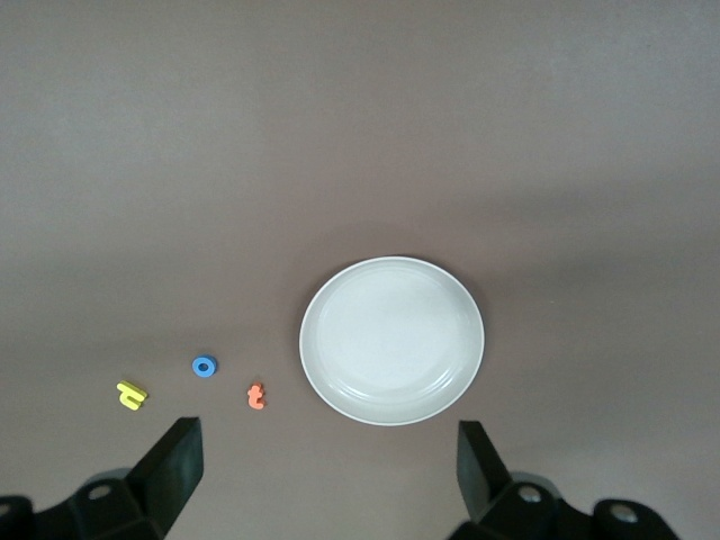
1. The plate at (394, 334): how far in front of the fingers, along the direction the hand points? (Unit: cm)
Roughly 31.9 centimetres.
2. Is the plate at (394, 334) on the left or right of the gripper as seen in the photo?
Right!
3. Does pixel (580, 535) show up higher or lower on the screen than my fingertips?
Lower.
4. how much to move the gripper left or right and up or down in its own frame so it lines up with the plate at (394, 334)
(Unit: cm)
Right by 4.9 centimetres, then down by 4.8 centimetres.
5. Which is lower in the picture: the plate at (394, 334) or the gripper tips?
The gripper tips.
